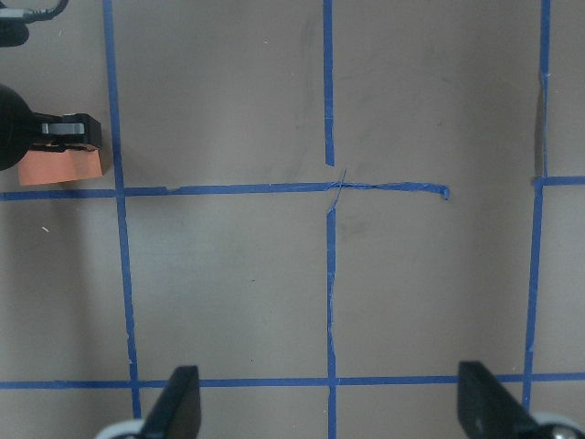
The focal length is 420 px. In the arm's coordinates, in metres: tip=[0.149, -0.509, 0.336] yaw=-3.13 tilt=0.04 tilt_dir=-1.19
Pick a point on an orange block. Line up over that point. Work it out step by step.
Orange block: pixel (39, 168)
Going straight down, the gripper lands at: (311, 250)
Offset right in the picture ~ -0.281 m
Offset up in the picture ~ 0.099 m
Picture right, in the arm's axes = (cos(yaw), sin(yaw)) = (cos(-3.13), sin(-3.13)) = (-1.000, -0.012)
Picture up, in the arm's axes = (-sin(yaw), cos(yaw)) = (0.012, -1.000)
Move = offset right * picture right + offset up * picture up = -0.281 * (-1.000, -0.012) + 0.099 * (0.012, -1.000) = (0.282, -0.096) m
Goal = tip + move = (0.149, -0.509) + (0.282, -0.096) = (0.431, -0.605) m
Length of the move = sqrt(0.282**2 + (-0.096)**2) = 0.298 m
Lined up already (within 0.02 m)? 0.298 >= 0.02, so no
